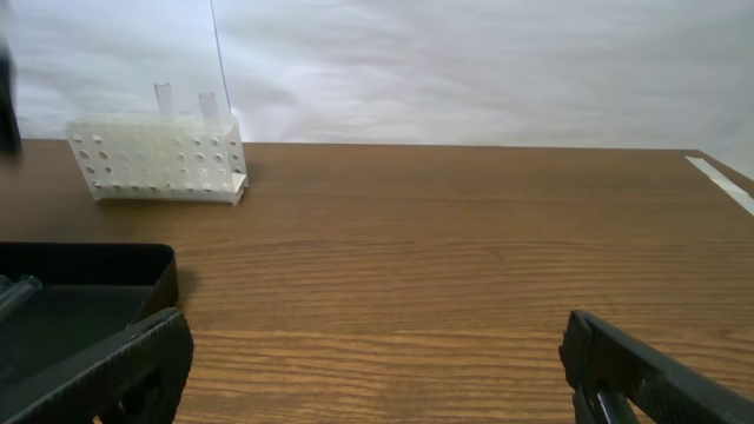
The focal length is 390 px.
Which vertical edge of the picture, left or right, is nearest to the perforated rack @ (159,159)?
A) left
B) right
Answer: A)
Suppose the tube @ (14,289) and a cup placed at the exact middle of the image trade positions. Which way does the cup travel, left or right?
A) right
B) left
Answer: B)
